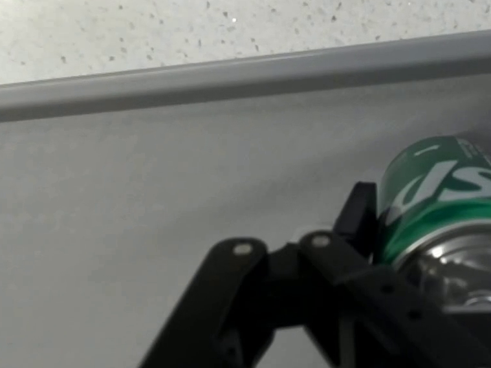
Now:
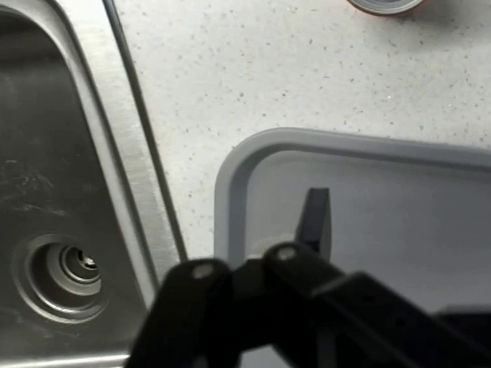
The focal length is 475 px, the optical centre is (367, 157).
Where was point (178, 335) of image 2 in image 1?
on the gripper
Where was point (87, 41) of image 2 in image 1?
out of view
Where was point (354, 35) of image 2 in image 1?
out of view
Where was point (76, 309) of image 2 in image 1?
out of view
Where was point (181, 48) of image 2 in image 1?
out of view
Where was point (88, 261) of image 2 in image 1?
out of view
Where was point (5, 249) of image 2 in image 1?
out of view
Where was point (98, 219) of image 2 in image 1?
out of view
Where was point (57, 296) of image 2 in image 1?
out of view
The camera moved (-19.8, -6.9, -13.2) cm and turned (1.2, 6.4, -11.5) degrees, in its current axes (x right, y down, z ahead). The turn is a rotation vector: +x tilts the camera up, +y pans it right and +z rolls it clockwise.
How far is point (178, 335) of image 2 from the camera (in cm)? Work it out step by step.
In image 1: it moves with the camera, so can't triangulate
Estimated depth ≈ 8.9 cm
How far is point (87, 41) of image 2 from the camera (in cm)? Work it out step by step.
In image 1: out of view, so can't triangulate
Estimated depth ≈ 34.1 cm
